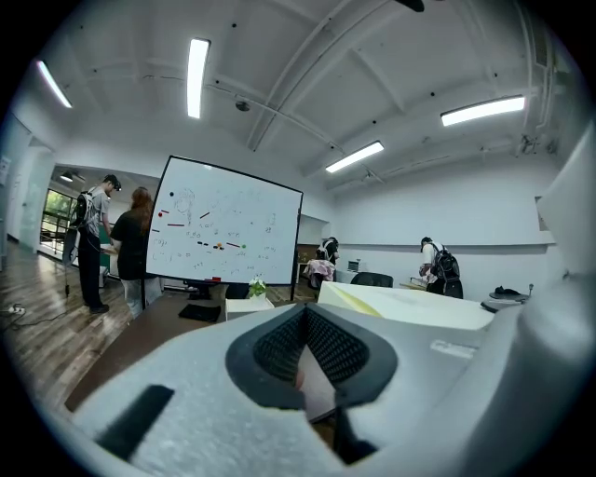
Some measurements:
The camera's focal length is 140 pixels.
Which one is closer to the lens, the point at (x=377, y=178) or the point at (x=286, y=160), in this image?
The point at (x=377, y=178).

Distance of the point at (x=368, y=257) from the lens?
Approximately 3.38 metres.

Say which is more distant from the camera: the point at (x=211, y=194) or the point at (x=345, y=202).
The point at (x=345, y=202).

